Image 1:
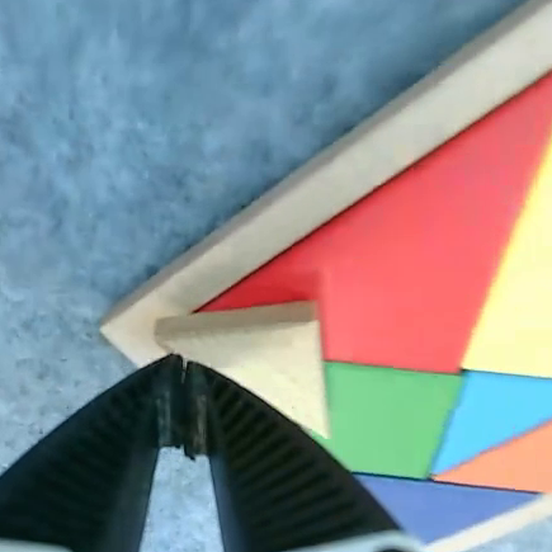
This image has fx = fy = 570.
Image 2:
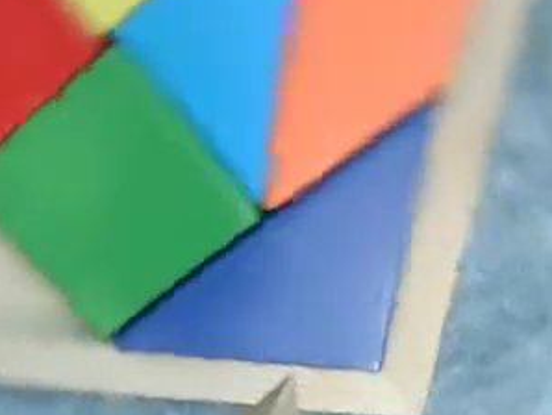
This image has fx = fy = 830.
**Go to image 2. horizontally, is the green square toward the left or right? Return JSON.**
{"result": "left"}

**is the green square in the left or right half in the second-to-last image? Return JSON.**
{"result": "right"}

